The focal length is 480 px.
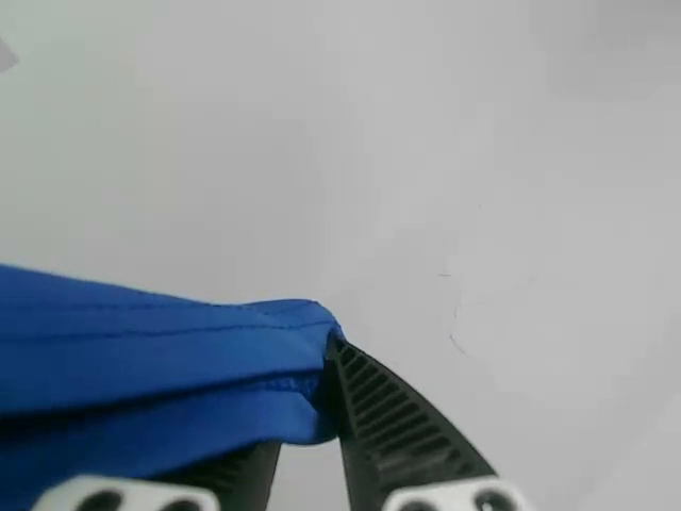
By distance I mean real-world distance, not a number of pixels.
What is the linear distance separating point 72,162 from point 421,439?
0.55m

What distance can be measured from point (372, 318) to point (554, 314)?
0.27 metres

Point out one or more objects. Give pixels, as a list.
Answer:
- shirt [149,362]

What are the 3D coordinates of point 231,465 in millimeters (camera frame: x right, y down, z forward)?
(-22, 38, 87)

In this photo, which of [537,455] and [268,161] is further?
[537,455]

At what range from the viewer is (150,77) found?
21.22 inches

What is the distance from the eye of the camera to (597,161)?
0.70m

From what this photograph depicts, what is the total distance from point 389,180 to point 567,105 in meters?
0.29

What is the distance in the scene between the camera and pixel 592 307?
708 mm

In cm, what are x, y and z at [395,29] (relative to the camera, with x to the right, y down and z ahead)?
(5.6, -29.0, 61.6)

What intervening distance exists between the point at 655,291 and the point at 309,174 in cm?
55.9

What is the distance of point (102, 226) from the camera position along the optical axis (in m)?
0.54

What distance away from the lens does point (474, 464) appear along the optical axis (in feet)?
0.27

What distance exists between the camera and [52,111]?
1.683ft

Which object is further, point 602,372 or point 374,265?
point 602,372

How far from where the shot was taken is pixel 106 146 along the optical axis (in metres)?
0.53

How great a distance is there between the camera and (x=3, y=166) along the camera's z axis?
0.50 m
